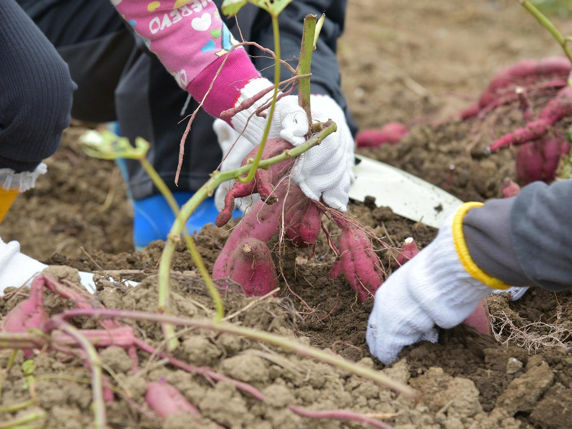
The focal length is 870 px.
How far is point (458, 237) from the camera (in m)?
0.733
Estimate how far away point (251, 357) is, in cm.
70.4
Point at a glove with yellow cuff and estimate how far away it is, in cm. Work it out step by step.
Position in the image: (429, 291)
Edges: (371, 353), (481, 203)
Apparent span = √((481 − 371)² + (353 − 203)²) = 186 px
Real span ≈ 16.1 cm
Depth = focal length × real span / apparent span = 870 × 16.1 / 186 = 75.3 cm
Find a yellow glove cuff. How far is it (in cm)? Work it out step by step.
Position in the image: (465, 250)
Edges: (457, 211), (491, 287)
Apparent span = √((491 − 457)² + (287 − 211)²) = 83 px
Real span ≈ 7.0 cm
Depth = focal length × real span / apparent span = 870 × 7.0 / 83 = 73.4 cm
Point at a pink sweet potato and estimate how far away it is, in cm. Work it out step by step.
Position in the image: (257, 224)
Edges: (212, 269), (297, 187)
Apparent span = √((297 − 212)² + (269 − 187)²) = 118 px
Real span ≈ 11.9 cm
Depth = focal length × real span / apparent span = 870 × 11.9 / 118 = 87.7 cm
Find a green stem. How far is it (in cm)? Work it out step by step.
Position in the image: (258, 337)
Edges: (61, 314), (415, 394)
Apparent span = √((415 − 61)² + (394 − 314)²) = 363 px
Real span ≈ 27.8 cm
Depth = focal length × real span / apparent span = 870 × 27.8 / 363 = 66.6 cm
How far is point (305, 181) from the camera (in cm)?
86.6
